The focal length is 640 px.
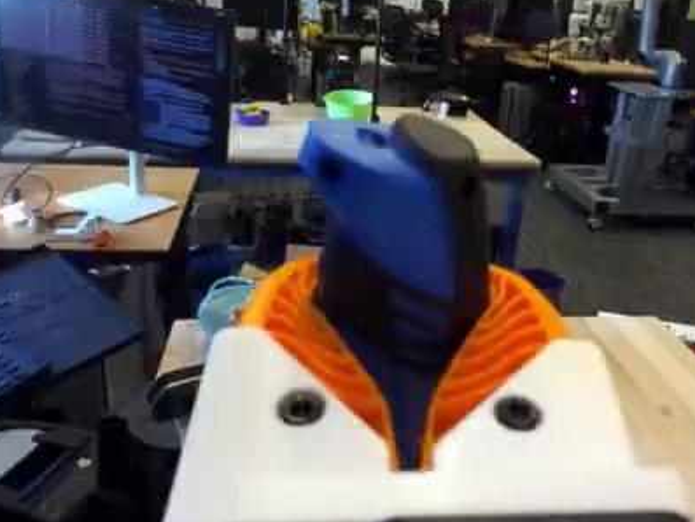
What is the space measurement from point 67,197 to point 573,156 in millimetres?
4333

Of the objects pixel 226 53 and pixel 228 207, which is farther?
pixel 228 207

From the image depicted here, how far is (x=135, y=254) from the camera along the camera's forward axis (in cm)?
151.4

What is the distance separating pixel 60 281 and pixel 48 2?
849 millimetres

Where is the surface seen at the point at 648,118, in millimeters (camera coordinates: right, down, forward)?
(2014, -954, 4124)

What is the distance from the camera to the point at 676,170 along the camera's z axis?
460.3 cm

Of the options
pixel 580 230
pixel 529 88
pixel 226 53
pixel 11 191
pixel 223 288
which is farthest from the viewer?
pixel 529 88

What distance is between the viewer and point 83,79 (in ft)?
5.167

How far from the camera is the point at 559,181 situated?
15.057 ft

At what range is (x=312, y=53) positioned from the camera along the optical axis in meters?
4.410

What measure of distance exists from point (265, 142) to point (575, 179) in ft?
9.215

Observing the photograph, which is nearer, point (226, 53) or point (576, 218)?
point (226, 53)

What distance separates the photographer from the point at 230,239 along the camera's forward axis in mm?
3100

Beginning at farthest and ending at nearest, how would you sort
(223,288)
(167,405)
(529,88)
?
(529,88) → (223,288) → (167,405)

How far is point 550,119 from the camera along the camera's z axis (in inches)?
198.51

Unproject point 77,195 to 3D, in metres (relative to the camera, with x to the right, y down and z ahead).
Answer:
(-0.712, -0.176, 1.744)

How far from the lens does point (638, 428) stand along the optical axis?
0.797 metres

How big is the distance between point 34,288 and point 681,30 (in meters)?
4.723

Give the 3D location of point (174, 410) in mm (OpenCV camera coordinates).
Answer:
(-85, 74, 326)

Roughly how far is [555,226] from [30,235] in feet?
10.730

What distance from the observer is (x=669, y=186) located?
14.644 ft

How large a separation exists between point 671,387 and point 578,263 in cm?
277.5
